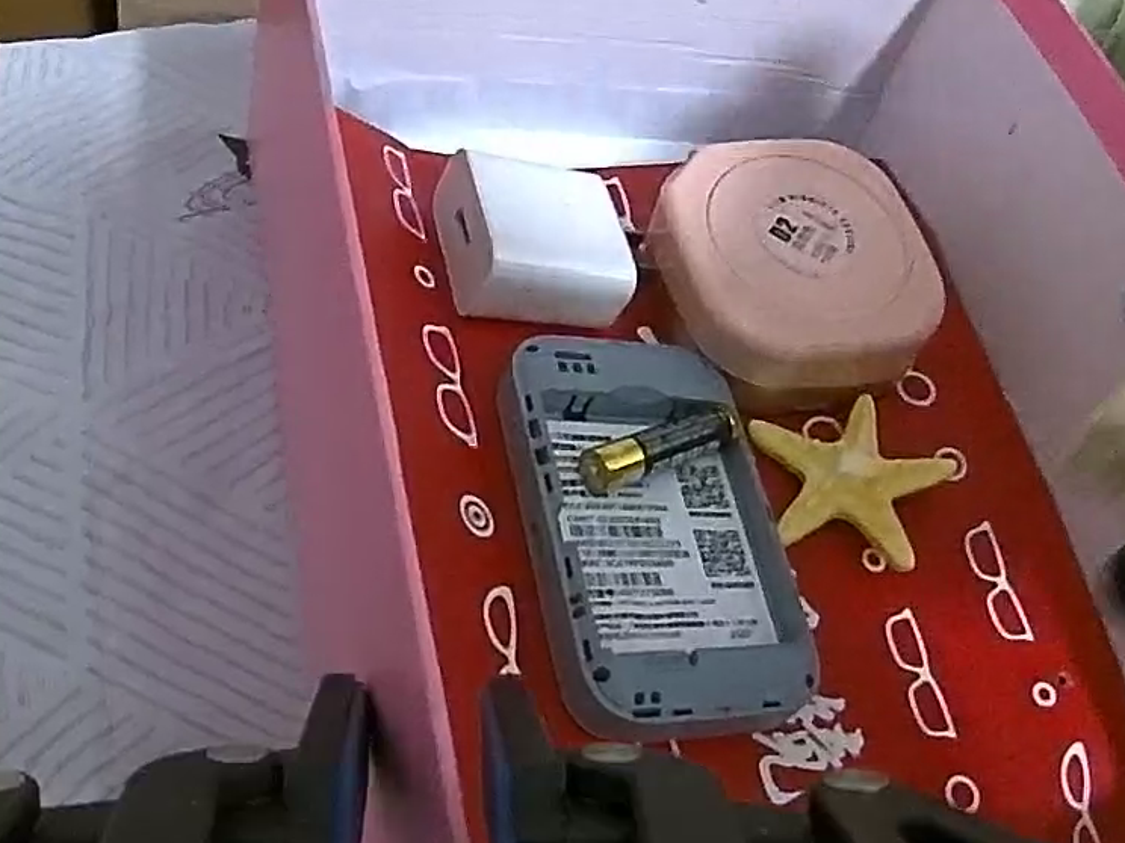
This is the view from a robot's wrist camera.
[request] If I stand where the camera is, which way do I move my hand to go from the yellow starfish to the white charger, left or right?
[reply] Left.
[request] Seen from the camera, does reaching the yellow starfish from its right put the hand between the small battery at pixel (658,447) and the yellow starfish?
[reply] No.
